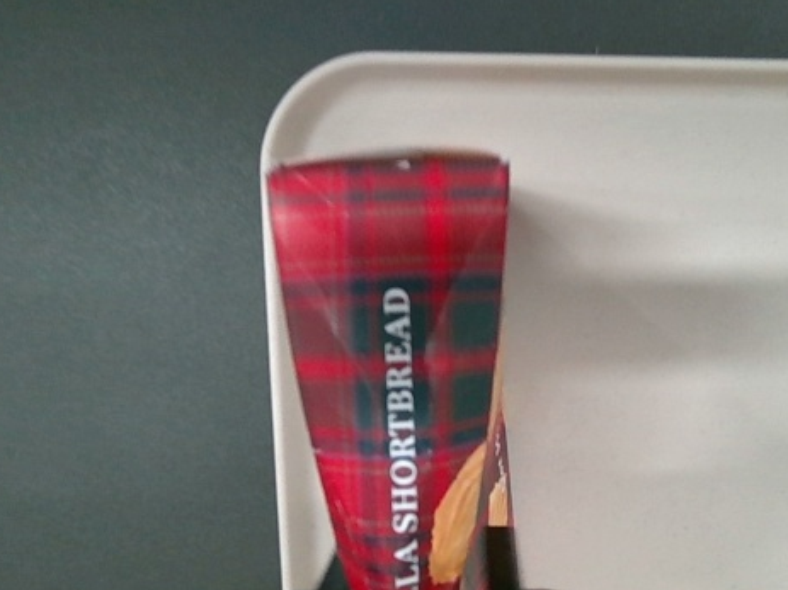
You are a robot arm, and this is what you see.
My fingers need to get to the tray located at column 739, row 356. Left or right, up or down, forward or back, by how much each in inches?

Right 4.1 inches / up 1.5 inches / forward 2.6 inches

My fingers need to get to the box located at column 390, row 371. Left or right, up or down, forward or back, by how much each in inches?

Left 0.0 inches / up 2.3 inches / back 2.1 inches

